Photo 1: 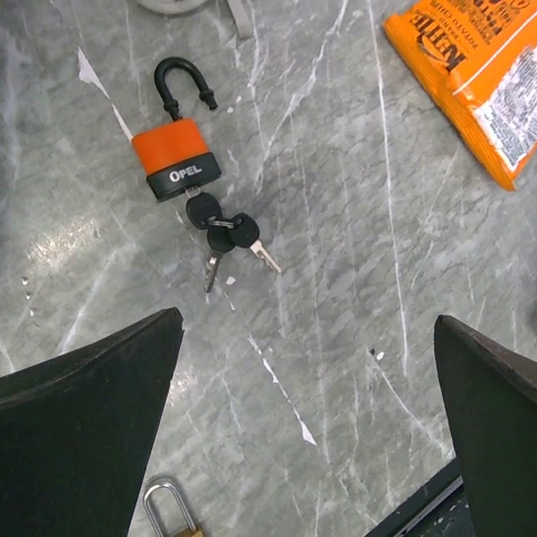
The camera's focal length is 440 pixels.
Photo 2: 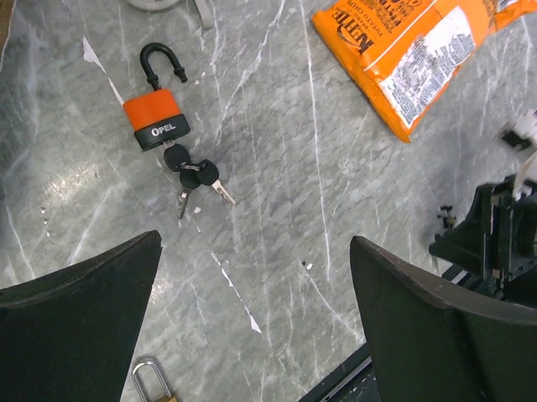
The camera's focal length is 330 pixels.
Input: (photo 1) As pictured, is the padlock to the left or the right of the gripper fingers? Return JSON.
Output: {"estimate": "left"}
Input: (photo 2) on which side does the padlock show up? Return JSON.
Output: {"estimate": "left"}
